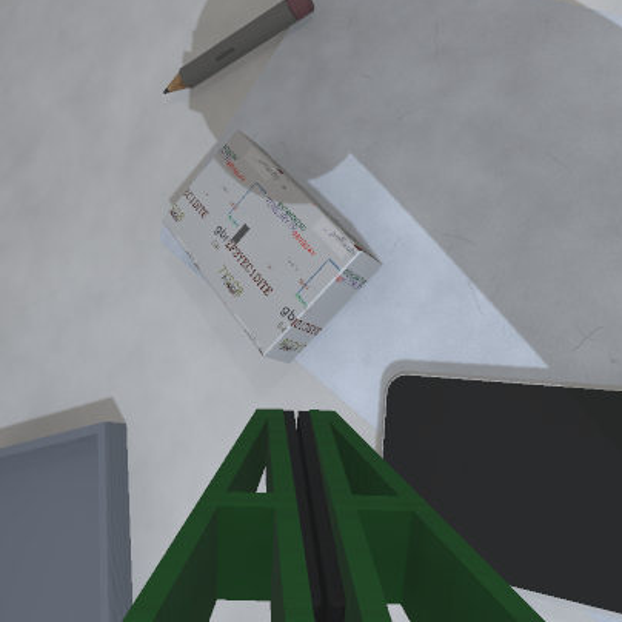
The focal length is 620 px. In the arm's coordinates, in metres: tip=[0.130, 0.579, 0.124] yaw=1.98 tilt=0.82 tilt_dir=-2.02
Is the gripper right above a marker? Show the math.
Marker: at (244, 40)
Where the gripper would land, going straight down: (506, 453)
Gap right in the image ~ -0.123 m
Gap up in the image ~ 0.231 m
Image right, in the arm's axes = (cos(yaw), sin(yaw)) = (cos(1.98), sin(1.98)) = (-0.398, 0.917)
Image up, in the arm's axes = (-sin(yaw), cos(yaw)) = (-0.917, -0.398)
Move = gap right * image right + gap up * image up = -0.123 * (-0.398, 0.917) + 0.231 * (-0.917, -0.398) = (-0.163, -0.205) m
New position = tip + move = (0.130, 0.579) + (-0.163, -0.205) = (-0.033, 0.374) m
Length of the move = sqrt((-0.163)**2 + (-0.205)**2) = 0.262 m
Lined up (within 0.02 m)? 0.262 >= 0.02, so no
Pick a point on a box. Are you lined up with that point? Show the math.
Box: at (268, 248)
Where the gripper would land, going straight down: (506, 453)
Gap right in the image ~ -0.095 m
Gap up in the image ~ 0.092 m
Image right, in the arm's axes = (cos(yaw), sin(yaw)) = (cos(1.98), sin(1.98)) = (-0.398, 0.917)
Image up, in the arm's axes = (-sin(yaw), cos(yaw)) = (-0.917, -0.398)
Move = gap right * image right + gap up * image up = -0.095 * (-0.398, 0.917) + 0.092 * (-0.917, -0.398) = (-0.047, -0.124) m
New position = tip + move = (0.130, 0.579) + (-0.047, -0.124) = (0.083, 0.455) m
Length of the move = sqrt((-0.047)**2 + (-0.124)**2) = 0.133 m
Lined up (within 0.02 m)? 0.133 >= 0.02, so no
